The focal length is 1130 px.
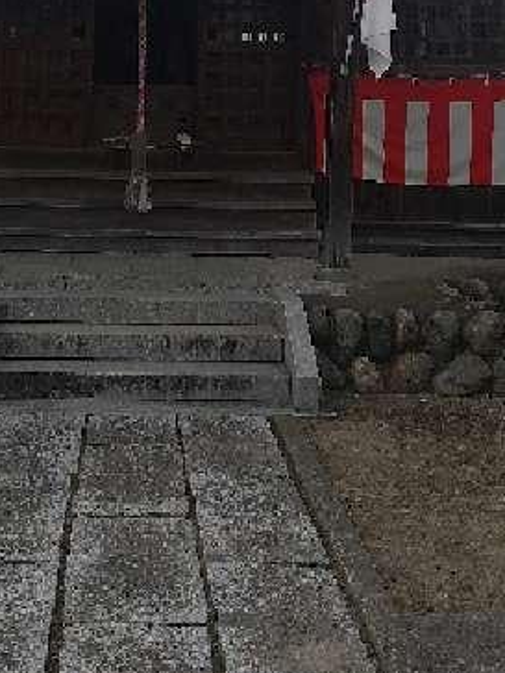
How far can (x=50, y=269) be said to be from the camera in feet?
35.9

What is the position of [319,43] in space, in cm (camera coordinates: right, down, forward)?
(75, -320, 1219)

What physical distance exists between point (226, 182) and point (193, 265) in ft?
4.41

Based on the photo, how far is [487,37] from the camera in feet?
39.2

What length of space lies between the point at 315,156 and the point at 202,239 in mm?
1459

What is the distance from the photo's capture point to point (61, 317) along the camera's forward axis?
32.3 feet

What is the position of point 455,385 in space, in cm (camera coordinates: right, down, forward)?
(171, 39, 997)

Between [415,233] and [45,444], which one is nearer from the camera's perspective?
[45,444]

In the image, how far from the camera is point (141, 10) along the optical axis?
10887 mm

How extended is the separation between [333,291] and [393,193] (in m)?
2.38

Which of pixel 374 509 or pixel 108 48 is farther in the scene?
pixel 108 48

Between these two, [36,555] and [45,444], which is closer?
[36,555]

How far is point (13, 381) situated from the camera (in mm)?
9212

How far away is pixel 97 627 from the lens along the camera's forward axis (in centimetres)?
575

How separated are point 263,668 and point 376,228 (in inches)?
298

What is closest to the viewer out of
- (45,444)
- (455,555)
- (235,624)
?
(235,624)

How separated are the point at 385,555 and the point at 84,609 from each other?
1.87 meters

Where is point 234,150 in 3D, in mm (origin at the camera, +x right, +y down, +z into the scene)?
(-200, -2092, 12654)

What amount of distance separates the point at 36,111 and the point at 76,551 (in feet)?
23.3

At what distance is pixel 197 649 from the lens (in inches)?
220

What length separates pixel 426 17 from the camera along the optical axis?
1185 centimetres

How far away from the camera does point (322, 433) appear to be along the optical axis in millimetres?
8888

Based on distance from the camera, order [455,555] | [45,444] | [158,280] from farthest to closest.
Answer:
1. [158,280]
2. [45,444]
3. [455,555]
